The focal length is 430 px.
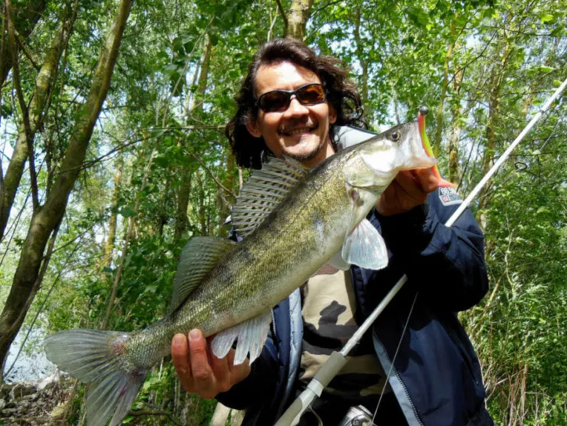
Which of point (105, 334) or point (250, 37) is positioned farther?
point (250, 37)

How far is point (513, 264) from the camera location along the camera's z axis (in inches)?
492

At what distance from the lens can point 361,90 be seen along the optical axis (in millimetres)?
12893

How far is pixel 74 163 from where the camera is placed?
4.64 meters

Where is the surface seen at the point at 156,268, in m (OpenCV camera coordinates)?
(-1.80, 0.79, 6.12)

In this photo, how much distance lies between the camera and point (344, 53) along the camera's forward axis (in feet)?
31.9

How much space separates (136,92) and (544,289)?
28.2 feet

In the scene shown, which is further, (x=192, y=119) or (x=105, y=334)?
(x=192, y=119)

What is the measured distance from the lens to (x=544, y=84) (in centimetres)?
1278

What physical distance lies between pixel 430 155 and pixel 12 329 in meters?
4.46

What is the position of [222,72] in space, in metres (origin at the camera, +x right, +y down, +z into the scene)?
(-1.43, -3.27, 10.09)

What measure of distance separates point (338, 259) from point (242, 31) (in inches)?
196

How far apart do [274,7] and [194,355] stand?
322 inches

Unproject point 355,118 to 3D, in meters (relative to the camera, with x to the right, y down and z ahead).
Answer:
(0.50, -0.65, 3.01)

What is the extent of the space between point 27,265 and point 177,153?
1.99m

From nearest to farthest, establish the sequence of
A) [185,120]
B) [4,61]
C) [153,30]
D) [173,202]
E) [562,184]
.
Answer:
1. [185,120]
2. [4,61]
3. [153,30]
4. [173,202]
5. [562,184]

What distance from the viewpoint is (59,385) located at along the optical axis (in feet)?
23.0

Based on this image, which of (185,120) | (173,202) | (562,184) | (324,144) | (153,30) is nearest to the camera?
(324,144)

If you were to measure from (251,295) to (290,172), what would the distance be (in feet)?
1.54

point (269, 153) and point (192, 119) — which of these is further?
point (192, 119)

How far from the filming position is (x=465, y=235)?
1828 millimetres

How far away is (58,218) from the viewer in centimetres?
460

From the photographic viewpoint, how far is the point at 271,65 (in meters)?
2.63
